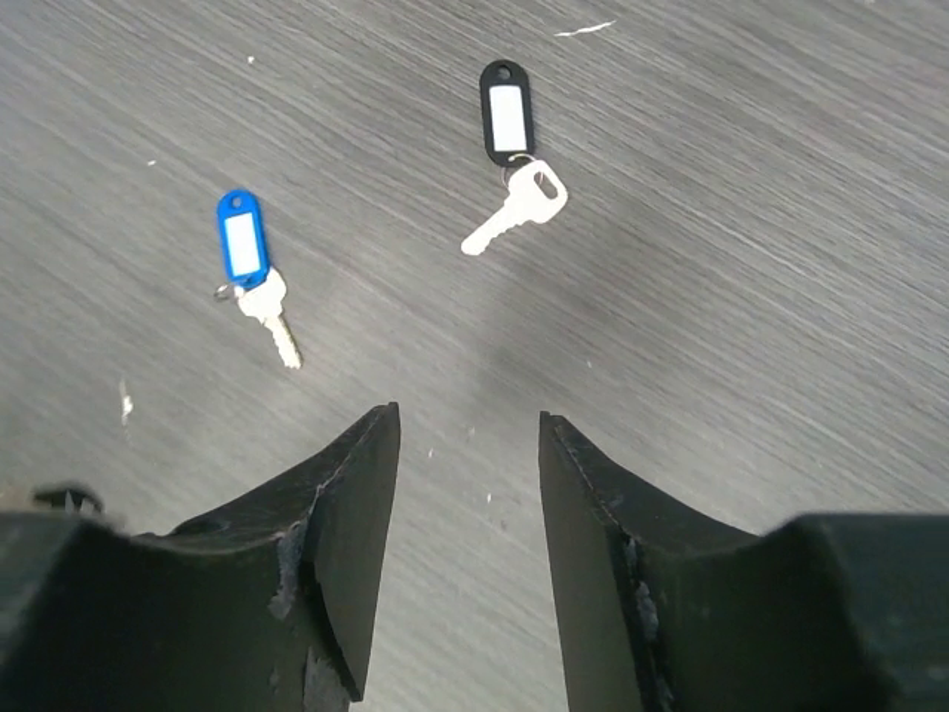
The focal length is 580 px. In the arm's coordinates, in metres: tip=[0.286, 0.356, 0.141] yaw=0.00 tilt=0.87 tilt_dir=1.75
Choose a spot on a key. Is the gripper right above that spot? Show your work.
Key: pixel (528, 203)
Going straight down, the gripper lands at: (521, 389)
Offset right in the image: about 0.002 m
Offset up in the image: about 0.083 m
Image right, in the arm's axes = (cos(yaw), sin(yaw)) = (cos(0.00), sin(0.00)) = (1.000, 0.000)
Image up, in the arm's axes = (-sin(yaw), cos(yaw)) = (0.000, 1.000)
Move = offset right * image right + offset up * image up = 0.002 * (1.000, 0.000) + 0.083 * (0.000, 1.000) = (0.002, 0.083) m
Goal = tip + move = (0.286, 0.356) + (0.002, 0.083) = (0.288, 0.439) m
Length of the move = sqrt(0.002^2 + 0.083^2) = 0.083 m
Lined up (within 0.02 m)? 0.083 >= 0.02, so no
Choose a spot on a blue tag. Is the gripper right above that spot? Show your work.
Blue tag: pixel (239, 211)
Going straight down, the gripper lands at: (521, 389)
Offset right in the image: about -0.138 m
Offset up in the image: about 0.084 m
Image right, in the arm's axes = (cos(yaw), sin(yaw)) = (cos(0.00), sin(0.00)) = (1.000, 0.000)
Image up, in the arm's axes = (-sin(yaw), cos(yaw)) = (0.000, 1.000)
Move = offset right * image right + offset up * image up = -0.138 * (1.000, 0.000) + 0.084 * (0.000, 1.000) = (-0.138, 0.084) m
Goal = tip + move = (0.286, 0.356) + (-0.138, 0.084) = (0.148, 0.440) m
Length of the move = sqrt((-0.138)^2 + 0.084^2) = 0.162 m
Lined up (within 0.02 m)? 0.162 >= 0.02, so no
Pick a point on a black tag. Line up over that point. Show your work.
Black tag: pixel (506, 88)
Going straight down, the gripper lands at: (521, 389)
Offset right in the image: about -0.007 m
Offset up in the image: about 0.132 m
Image right, in the arm's axes = (cos(yaw), sin(yaw)) = (cos(0.00), sin(0.00)) = (1.000, 0.000)
Image up, in the arm's axes = (-sin(yaw), cos(yaw)) = (0.000, 1.000)
Move = offset right * image right + offset up * image up = -0.007 * (1.000, 0.000) + 0.132 * (0.000, 1.000) = (-0.007, 0.132) m
Goal = tip + move = (0.286, 0.356) + (-0.007, 0.132) = (0.279, 0.488) m
Length of the move = sqrt((-0.007)^2 + 0.132^2) = 0.132 m
Already lined up (within 0.02 m)? 0.132 >= 0.02, so no
